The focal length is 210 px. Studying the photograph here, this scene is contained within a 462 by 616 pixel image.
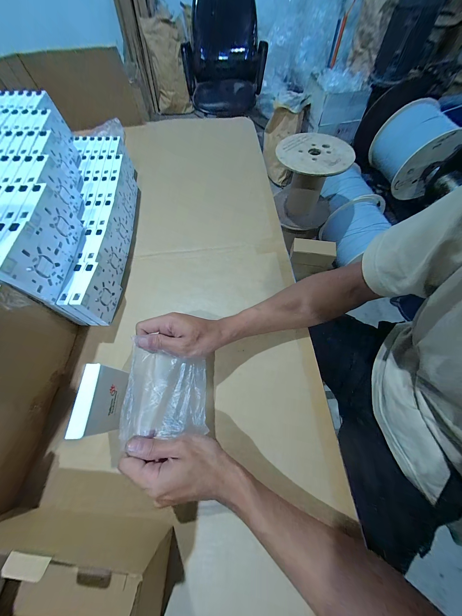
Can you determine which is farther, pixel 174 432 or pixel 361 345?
pixel 361 345

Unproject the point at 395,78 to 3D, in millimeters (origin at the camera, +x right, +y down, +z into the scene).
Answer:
(1085, -1517, 1356)

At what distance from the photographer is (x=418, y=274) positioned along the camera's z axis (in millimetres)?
257

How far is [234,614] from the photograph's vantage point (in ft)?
0.750

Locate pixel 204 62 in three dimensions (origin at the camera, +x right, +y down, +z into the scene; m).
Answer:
(-0.188, -1.774, 1.480)

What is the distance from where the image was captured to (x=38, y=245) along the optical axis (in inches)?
11.89

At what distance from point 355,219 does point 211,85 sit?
5.065 feet

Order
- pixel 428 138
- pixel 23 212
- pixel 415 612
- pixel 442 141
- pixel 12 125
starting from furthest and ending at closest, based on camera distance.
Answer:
pixel 428 138, pixel 442 141, pixel 12 125, pixel 23 212, pixel 415 612

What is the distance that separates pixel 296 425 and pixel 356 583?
0.493 ft

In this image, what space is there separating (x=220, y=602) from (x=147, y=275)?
0.498 m

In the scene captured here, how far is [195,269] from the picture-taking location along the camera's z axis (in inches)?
17.95

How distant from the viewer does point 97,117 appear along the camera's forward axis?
743mm

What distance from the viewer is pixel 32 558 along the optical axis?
0.189m

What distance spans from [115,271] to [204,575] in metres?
0.480

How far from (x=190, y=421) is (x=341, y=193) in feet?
4.584

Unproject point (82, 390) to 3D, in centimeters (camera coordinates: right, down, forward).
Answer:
(-19.1, 10.6, 26.4)

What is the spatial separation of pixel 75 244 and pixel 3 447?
0.323m

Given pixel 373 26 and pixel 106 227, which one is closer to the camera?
pixel 106 227

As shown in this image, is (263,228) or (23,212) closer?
(23,212)

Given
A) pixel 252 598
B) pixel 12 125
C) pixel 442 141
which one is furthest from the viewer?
pixel 442 141

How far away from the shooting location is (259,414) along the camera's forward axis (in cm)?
33.0

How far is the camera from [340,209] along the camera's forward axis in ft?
3.703

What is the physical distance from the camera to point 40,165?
350 mm
